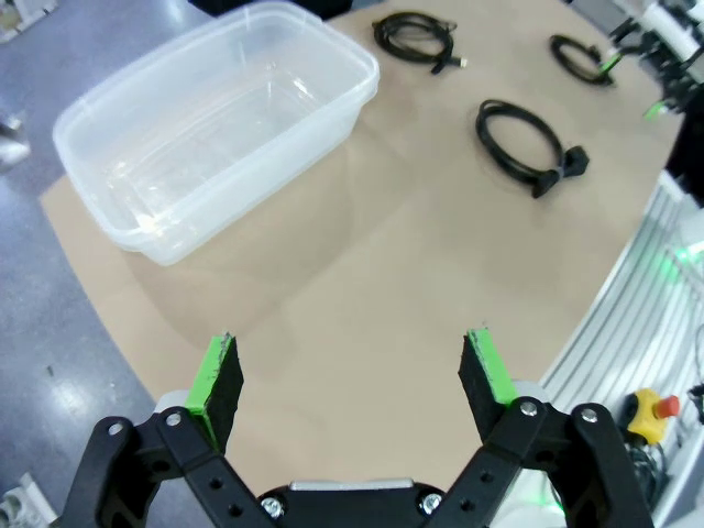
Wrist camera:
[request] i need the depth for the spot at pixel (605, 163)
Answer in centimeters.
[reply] 56.0 cm
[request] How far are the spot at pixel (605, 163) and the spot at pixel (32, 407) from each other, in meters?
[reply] 1.811 m
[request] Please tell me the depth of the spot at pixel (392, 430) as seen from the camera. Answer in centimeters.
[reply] 38.1 cm
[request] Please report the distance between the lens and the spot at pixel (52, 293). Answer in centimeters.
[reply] 122.6 cm
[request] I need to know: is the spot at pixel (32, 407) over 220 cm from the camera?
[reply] no
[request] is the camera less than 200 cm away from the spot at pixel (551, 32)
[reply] yes
